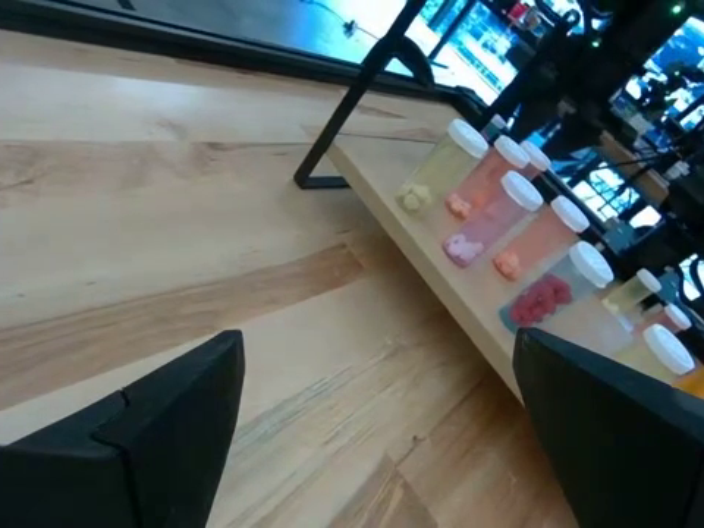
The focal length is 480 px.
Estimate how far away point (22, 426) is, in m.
0.16
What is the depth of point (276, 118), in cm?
38.7
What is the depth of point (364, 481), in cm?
21.4
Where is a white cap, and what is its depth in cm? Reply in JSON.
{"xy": [662, 342], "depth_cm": 23.9}
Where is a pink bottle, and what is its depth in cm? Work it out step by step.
Position in the image: (518, 200)
Endpoints: (453, 261), (529, 184)
Span in pixels = sqrt((529 - 453)^2 + (261 - 184)^2) = 108 px
Real span: about 6.4 cm
Distance from the camera = focal length * real span / span in pixels = 480 * 6.4 / 108 = 28.4 cm
